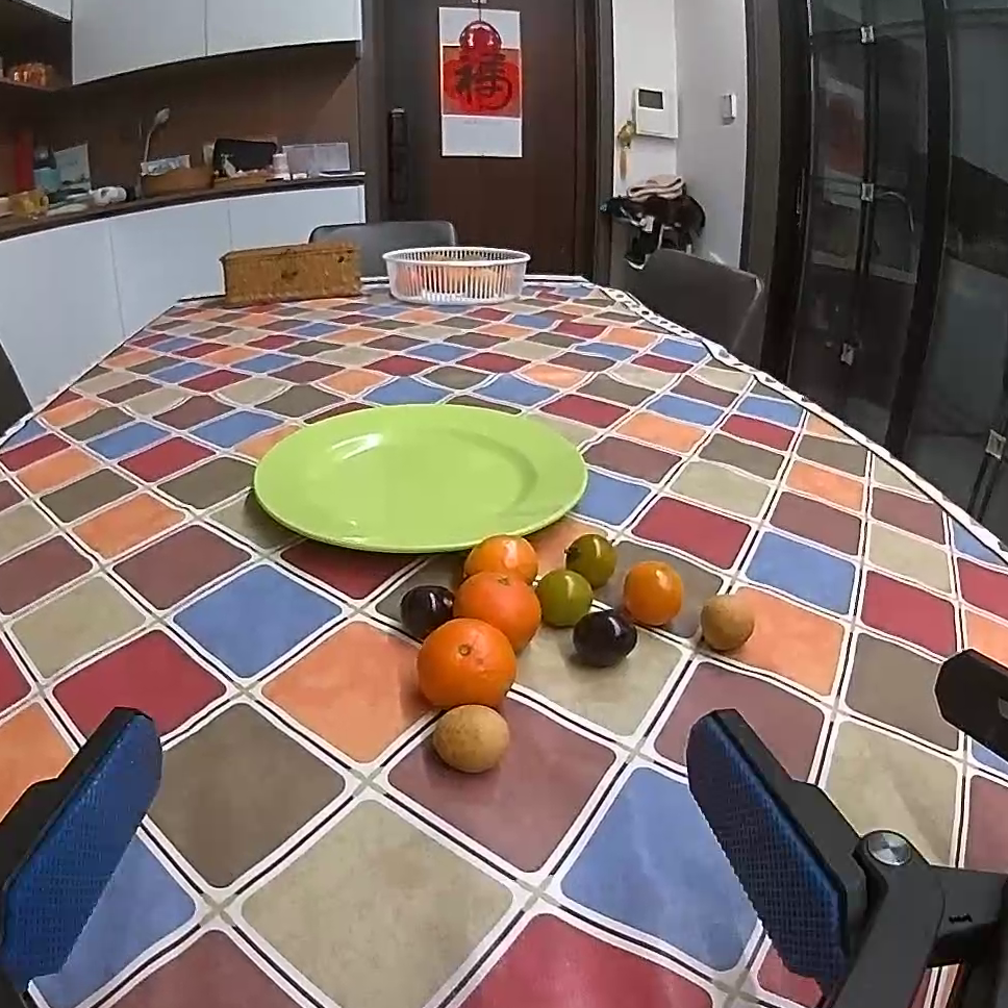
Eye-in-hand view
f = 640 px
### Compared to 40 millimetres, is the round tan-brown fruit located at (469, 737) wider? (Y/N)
N

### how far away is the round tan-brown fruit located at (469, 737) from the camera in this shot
227 millimetres

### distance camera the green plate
445 millimetres

